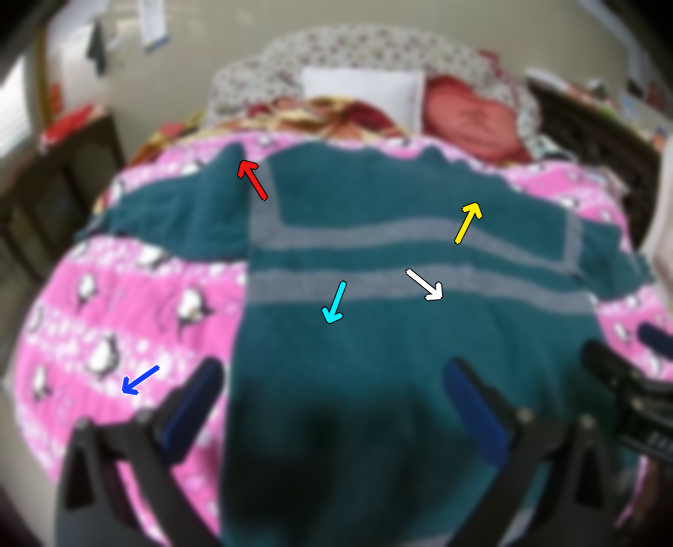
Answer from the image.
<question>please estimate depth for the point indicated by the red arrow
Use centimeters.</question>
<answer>26.0</answer>
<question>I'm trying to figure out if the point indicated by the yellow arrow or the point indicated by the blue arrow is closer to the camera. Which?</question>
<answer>point indicated by the blue arrow</answer>
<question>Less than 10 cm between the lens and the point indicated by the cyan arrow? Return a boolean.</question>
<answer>False</answer>
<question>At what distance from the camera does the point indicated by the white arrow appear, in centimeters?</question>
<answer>20.9</answer>
